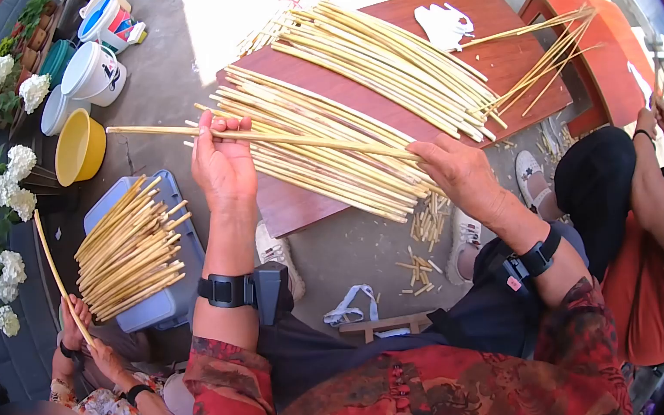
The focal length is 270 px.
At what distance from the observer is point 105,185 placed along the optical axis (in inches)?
33.87

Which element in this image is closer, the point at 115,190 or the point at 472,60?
the point at 472,60

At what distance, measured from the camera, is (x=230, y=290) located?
26.1cm

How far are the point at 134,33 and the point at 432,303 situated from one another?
1.60 m

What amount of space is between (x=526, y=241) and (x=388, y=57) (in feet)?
1.52

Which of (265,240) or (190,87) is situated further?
(190,87)

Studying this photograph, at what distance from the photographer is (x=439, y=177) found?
0.31 m

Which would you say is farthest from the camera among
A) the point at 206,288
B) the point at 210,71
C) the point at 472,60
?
the point at 210,71

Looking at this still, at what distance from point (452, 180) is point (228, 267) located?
267 mm

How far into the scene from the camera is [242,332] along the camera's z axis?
26.4 centimetres

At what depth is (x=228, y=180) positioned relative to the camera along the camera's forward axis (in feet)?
0.88

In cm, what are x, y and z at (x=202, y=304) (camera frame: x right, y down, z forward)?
(-14.4, 11.2, 26.3)

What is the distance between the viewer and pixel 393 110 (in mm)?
530

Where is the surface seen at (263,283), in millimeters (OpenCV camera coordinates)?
(-71, 81, 270)

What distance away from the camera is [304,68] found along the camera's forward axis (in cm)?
54.7

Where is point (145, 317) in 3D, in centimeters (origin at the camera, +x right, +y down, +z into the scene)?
(-52.7, 32.4, 58.1)

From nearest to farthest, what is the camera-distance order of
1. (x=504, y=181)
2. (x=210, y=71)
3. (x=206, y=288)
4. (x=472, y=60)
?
(x=206, y=288), (x=472, y=60), (x=504, y=181), (x=210, y=71)

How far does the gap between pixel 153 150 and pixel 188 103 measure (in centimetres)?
21.6

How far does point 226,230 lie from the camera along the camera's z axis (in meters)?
0.27

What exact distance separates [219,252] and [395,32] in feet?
1.95

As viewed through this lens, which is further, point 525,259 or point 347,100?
point 347,100

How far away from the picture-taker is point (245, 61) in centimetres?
56.5

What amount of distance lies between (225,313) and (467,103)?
0.58 m
